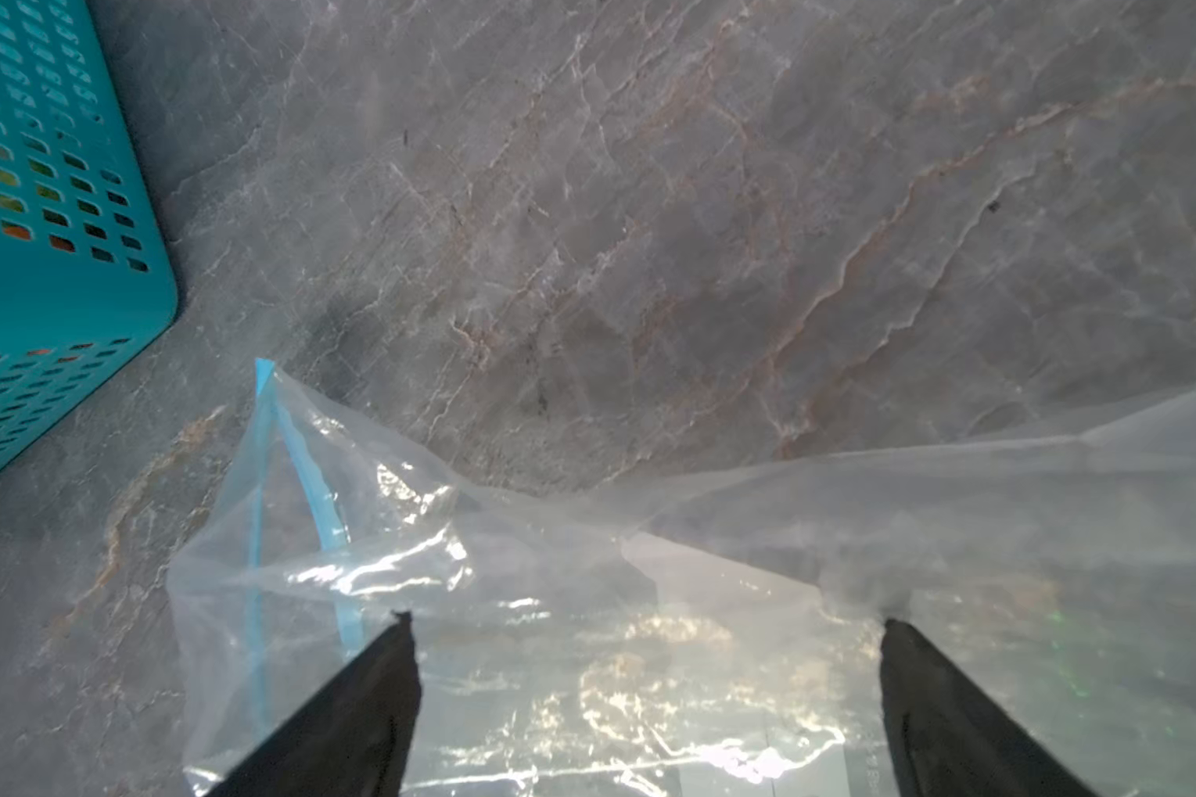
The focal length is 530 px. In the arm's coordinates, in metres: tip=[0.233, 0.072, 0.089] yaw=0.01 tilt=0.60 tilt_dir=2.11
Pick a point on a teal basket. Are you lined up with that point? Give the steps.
Teal basket: at (32, 283)
Going straight down, the gripper lands at: (721, 530)
Gap right in the picture: about -0.237 m
Gap up in the picture: about 0.078 m
Picture right, in the arm's axes = (cos(yaw), sin(yaw)) = (cos(0.01), sin(0.01)) = (1.000, 0.010)
Picture up, in the arm's axes = (-sin(yaw), cos(yaw)) = (-0.010, 1.000)
Move = gap right * picture right + gap up * picture up = -0.237 * (1.000, 0.010) + 0.078 * (-0.010, 1.000) = (-0.238, 0.076) m
Target = tip + move = (0.233, 0.072) + (-0.238, 0.076) = (-0.005, 0.148) m
Length of the move = sqrt((-0.238)^2 + 0.076^2) = 0.250 m
Lined up (within 0.02 m)? 0.250 >= 0.02, so no
